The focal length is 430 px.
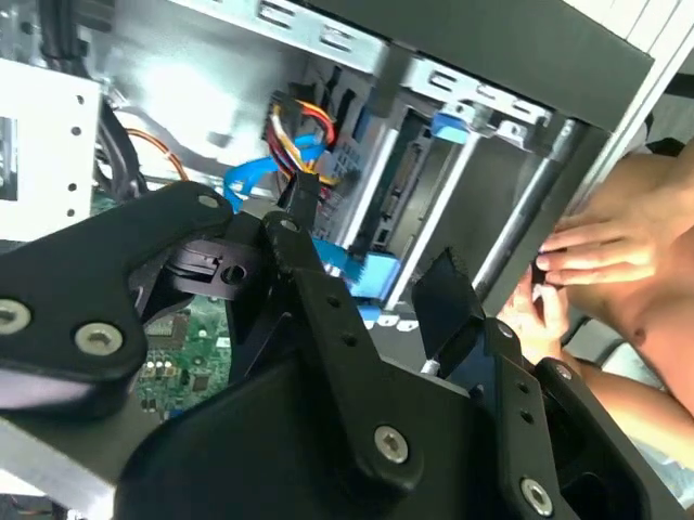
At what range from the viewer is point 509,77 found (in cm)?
17.3

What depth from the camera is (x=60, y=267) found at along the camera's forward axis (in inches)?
2.68

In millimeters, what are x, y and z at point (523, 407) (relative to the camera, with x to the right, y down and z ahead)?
(36, 30, 86)

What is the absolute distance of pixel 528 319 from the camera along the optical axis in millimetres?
500

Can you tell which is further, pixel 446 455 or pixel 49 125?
pixel 49 125

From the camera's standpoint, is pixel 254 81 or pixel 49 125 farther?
pixel 254 81

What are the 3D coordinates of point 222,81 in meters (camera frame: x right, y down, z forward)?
(-0.084, -0.121, 0.294)

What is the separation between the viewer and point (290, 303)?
0.296ft

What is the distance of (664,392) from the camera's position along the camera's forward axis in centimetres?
67.6

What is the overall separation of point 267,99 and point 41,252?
26.7 centimetres

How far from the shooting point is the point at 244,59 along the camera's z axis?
0.953 feet

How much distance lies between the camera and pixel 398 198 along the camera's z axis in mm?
211

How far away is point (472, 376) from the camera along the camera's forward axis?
0.103 m

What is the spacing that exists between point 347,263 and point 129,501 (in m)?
0.132

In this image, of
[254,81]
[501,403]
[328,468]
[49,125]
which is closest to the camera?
[328,468]

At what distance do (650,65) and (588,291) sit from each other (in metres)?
0.701

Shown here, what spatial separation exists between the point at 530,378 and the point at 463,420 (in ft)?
0.077

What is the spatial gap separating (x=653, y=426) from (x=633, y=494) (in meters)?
0.737

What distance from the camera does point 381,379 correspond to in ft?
0.243

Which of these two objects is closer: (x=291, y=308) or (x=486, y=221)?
(x=291, y=308)

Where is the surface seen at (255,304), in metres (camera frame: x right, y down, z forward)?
(-0.022, 0.012, 0.107)

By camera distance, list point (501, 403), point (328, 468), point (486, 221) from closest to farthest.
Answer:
point (328, 468) → point (501, 403) → point (486, 221)

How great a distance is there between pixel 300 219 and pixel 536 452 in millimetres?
85
